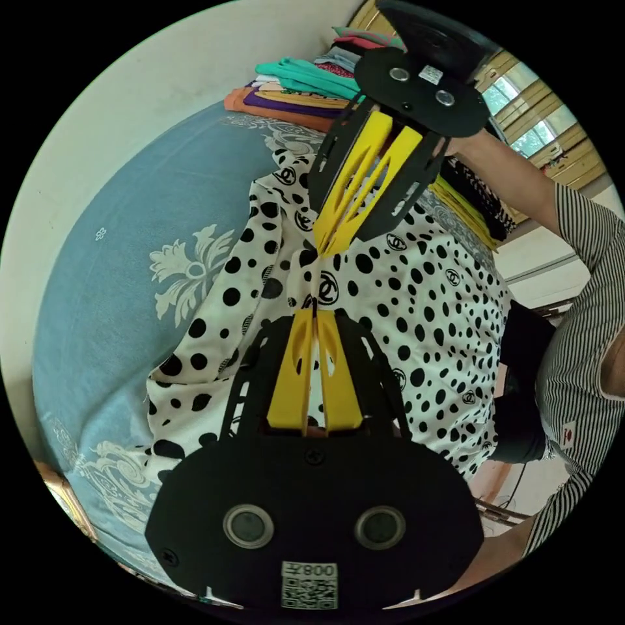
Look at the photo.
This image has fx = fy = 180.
1. How far away does point (285, 206) sit from the point where this was shot?
In this image, the depth of point (285, 206) is roughly 11.2 inches.
2. nearer the camera? point (362, 263) or point (312, 417)
Comparing how far point (362, 263) and point (312, 417) are from the camera, the nearer is point (312, 417).
3. For this photo, is point (221, 206) or point (428, 217) closer to the camera?
Point (221, 206) and point (428, 217) differ in depth, and the closer of them is point (221, 206).
